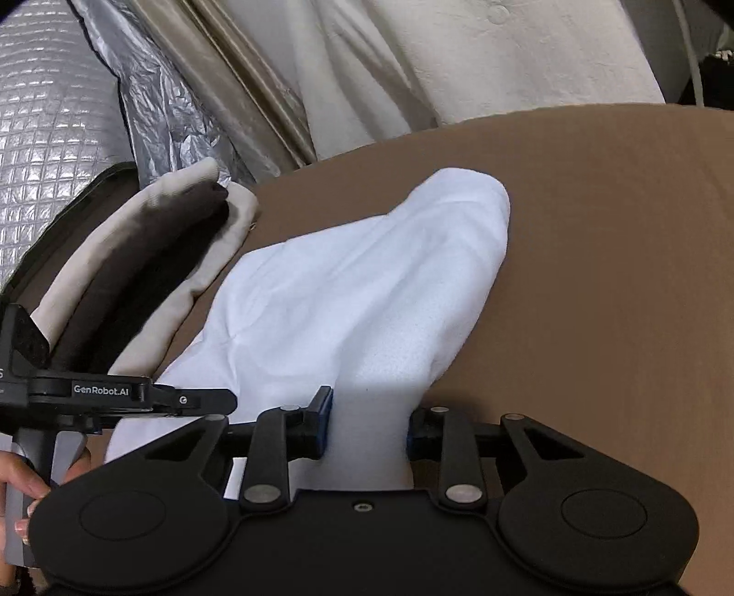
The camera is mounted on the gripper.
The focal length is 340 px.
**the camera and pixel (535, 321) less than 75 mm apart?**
Nope

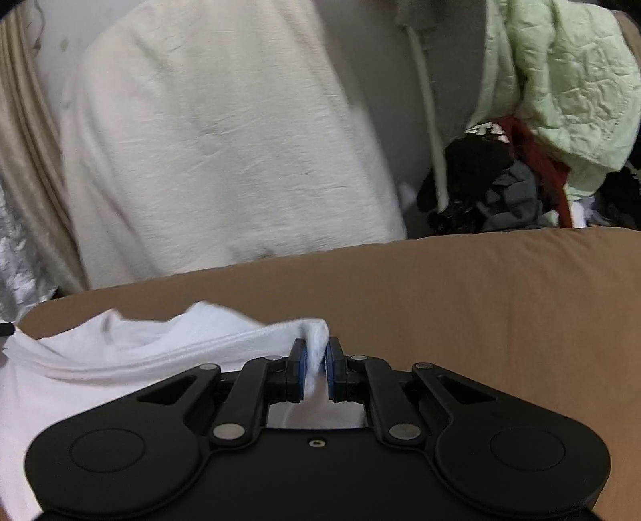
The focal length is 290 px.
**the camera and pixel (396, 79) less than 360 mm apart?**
Nope

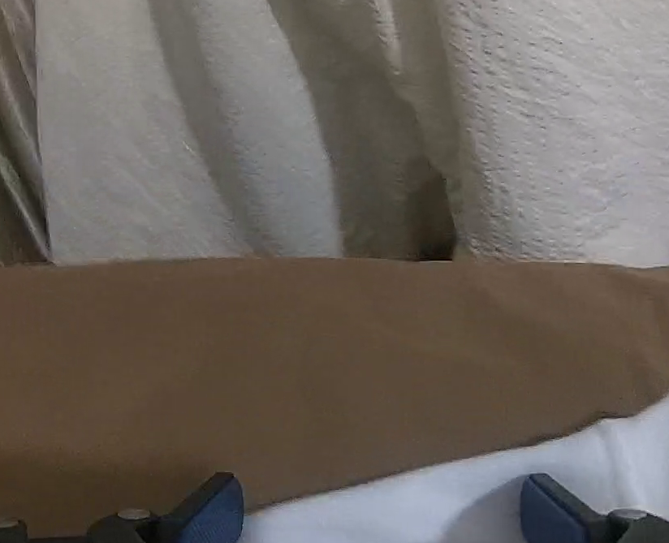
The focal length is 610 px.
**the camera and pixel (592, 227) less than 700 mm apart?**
Yep

